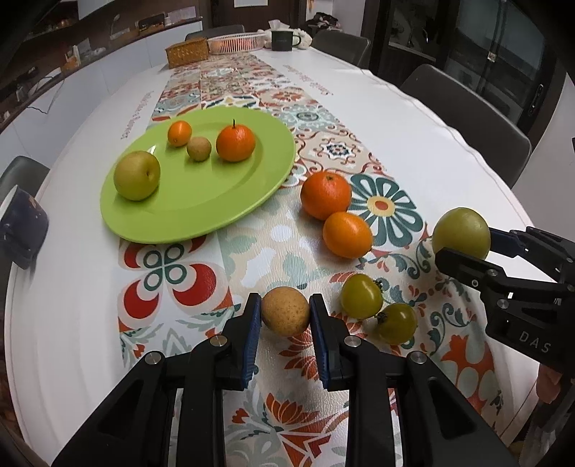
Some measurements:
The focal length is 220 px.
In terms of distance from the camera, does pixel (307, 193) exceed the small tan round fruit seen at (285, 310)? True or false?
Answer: true
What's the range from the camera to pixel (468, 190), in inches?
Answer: 8.8 inches
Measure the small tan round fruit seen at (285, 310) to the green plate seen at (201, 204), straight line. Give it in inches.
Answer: 4.8 inches
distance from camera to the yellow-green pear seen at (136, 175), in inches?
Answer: 6.2 inches
